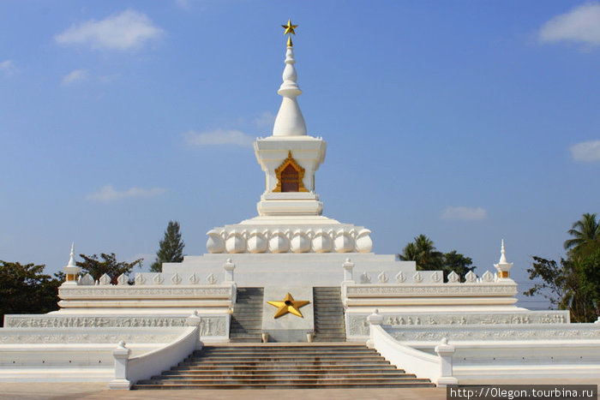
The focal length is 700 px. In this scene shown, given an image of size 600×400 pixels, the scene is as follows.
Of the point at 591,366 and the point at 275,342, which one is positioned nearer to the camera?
the point at 591,366

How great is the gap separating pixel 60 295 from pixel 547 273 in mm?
32257

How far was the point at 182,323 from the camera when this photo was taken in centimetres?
2348

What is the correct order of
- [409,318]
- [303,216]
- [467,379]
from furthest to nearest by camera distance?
[303,216] > [409,318] > [467,379]

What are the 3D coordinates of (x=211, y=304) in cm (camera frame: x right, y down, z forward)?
(-332, 392, 2636)

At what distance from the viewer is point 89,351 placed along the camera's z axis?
19.9 m

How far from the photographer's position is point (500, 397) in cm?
1555

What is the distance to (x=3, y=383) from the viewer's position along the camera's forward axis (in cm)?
1947

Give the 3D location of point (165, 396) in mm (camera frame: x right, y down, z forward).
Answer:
(-3190, 4638, 16625)

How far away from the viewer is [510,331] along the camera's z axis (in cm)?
2109

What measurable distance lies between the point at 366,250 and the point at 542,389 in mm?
15893

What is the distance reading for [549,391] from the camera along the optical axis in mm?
16641

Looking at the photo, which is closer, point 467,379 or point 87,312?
point 467,379

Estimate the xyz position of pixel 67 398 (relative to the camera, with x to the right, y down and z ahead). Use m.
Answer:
(-5.32, 4.54, 16.08)

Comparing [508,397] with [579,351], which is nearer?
[508,397]

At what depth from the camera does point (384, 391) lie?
17.1 m

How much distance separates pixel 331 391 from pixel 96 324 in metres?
10.2

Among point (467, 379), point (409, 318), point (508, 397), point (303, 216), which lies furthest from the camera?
point (303, 216)

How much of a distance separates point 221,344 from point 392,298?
280 inches

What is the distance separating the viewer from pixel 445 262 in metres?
63.8

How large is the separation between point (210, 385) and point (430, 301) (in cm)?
1131

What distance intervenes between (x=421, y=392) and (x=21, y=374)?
36.3 feet

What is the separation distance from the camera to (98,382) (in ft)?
63.5
